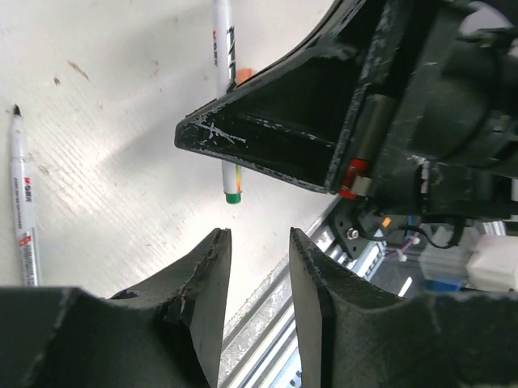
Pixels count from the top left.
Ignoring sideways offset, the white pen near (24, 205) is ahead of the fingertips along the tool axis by 3.5 centimetres.
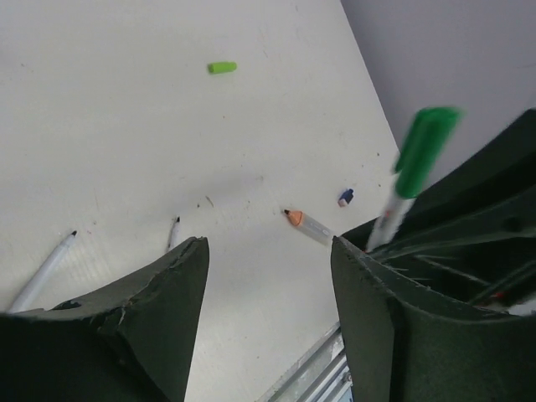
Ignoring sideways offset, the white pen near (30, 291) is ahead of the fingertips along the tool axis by 2.9 centimetres.
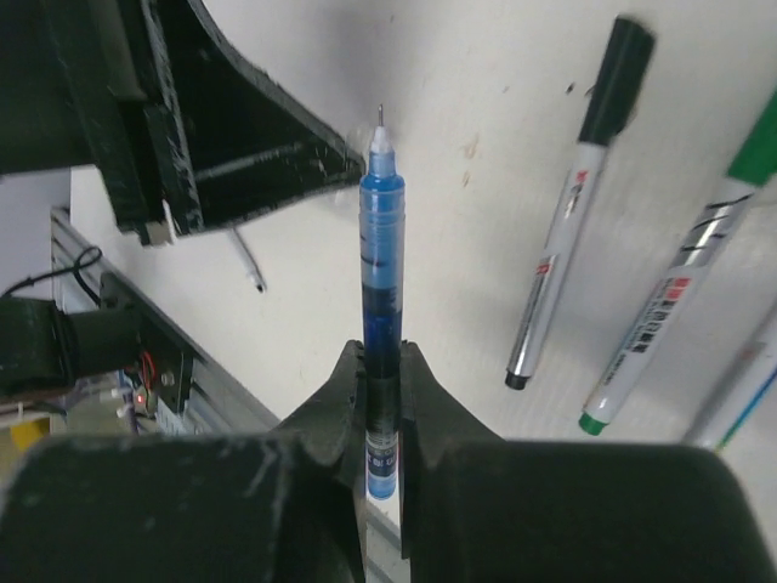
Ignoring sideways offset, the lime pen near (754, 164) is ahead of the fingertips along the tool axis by 3.6 centimetres.
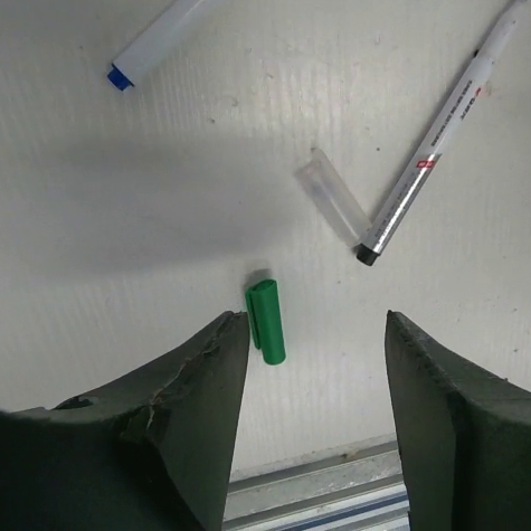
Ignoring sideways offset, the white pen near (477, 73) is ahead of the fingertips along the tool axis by 10.0 centimetres.
